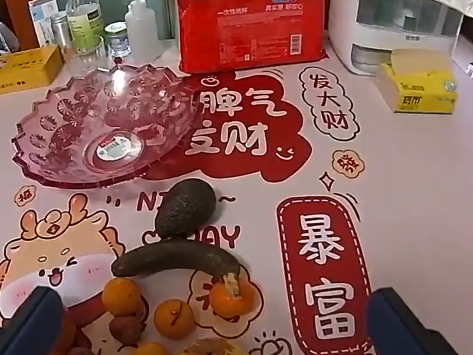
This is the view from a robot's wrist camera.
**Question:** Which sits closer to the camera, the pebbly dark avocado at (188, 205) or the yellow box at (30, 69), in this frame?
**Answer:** pebbly dark avocado

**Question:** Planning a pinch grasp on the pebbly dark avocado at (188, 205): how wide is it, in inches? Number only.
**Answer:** 2.2

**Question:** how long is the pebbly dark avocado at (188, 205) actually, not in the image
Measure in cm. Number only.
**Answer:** 8.0

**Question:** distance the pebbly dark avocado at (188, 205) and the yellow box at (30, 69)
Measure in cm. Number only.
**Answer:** 50.0

